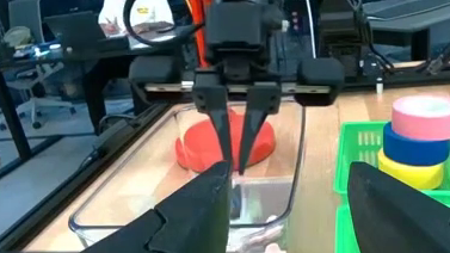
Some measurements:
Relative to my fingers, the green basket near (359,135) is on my right.
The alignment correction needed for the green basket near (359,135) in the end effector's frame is 0.118 m to the right and 0.132 m down.
